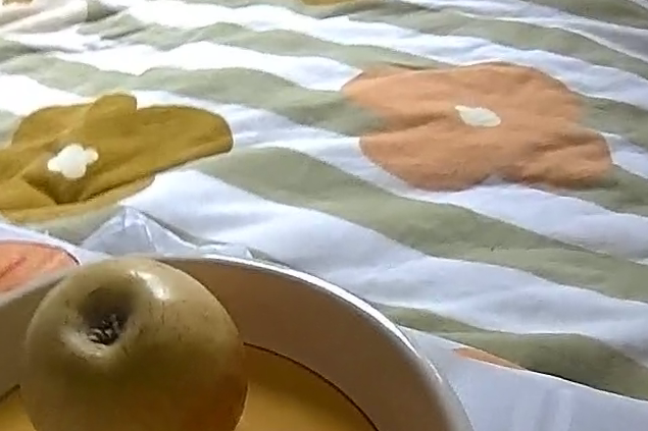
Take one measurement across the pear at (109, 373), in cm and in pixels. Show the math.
Physical size ~ 6.9 cm
Edge pixels: (20, 373), (245, 373)
Size in the image = 245 - 20 = 225 px
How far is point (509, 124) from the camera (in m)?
0.753
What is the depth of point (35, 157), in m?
0.716
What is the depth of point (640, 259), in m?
0.617
